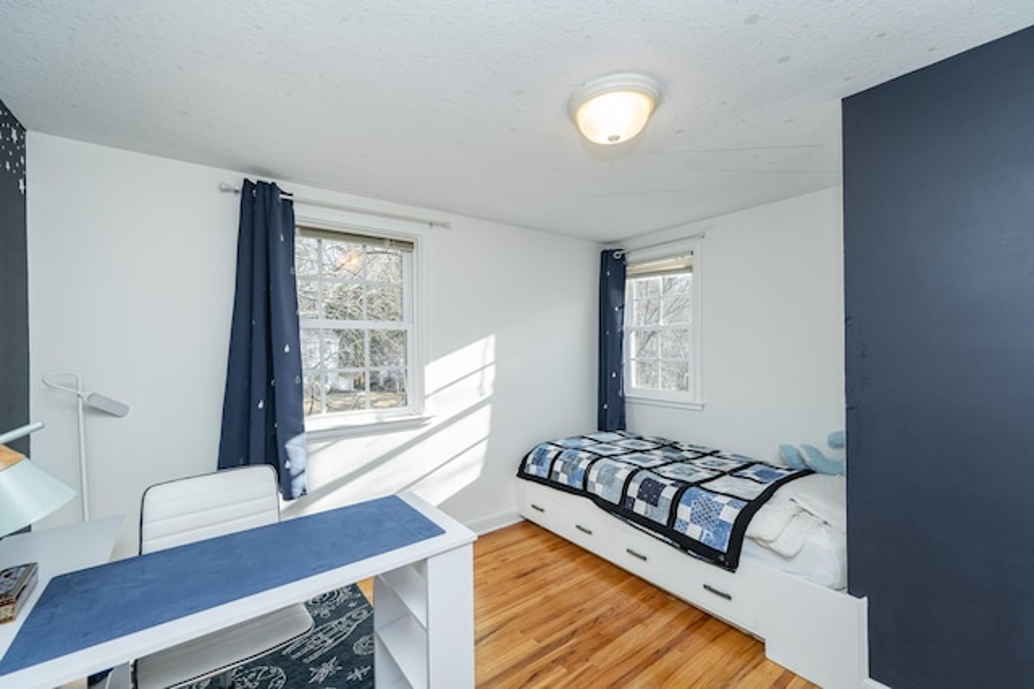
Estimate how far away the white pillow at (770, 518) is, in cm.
204.3
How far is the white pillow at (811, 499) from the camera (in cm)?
219.2
